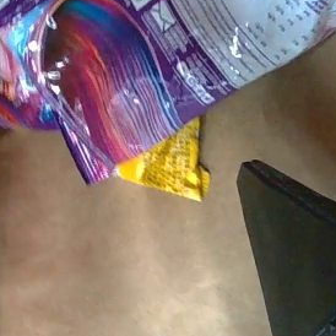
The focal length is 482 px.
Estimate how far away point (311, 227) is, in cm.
9.9
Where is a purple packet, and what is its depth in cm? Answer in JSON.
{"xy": [120, 60], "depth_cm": 18.2}
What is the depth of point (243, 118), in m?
0.17
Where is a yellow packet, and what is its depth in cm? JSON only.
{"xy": [166, 164], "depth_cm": 19.9}
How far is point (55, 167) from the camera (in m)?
0.28
